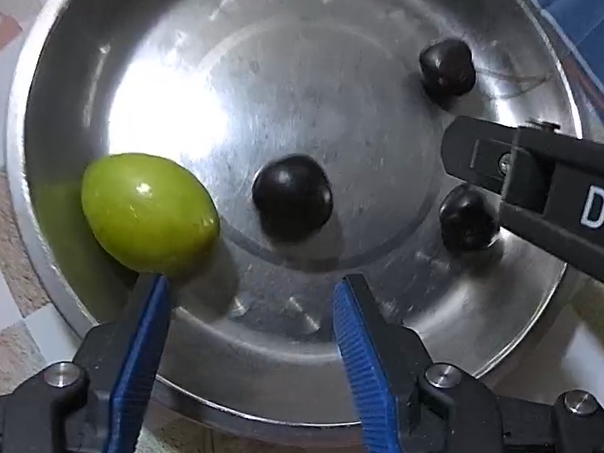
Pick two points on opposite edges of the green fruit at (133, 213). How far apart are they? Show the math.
Real span ≈ 4.5 cm
Edge pixels: (84, 213), (217, 213)
Span in pixels = 217 − 84 = 133 px
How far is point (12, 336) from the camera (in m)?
0.162
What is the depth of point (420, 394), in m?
0.073
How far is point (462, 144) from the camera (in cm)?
13.7
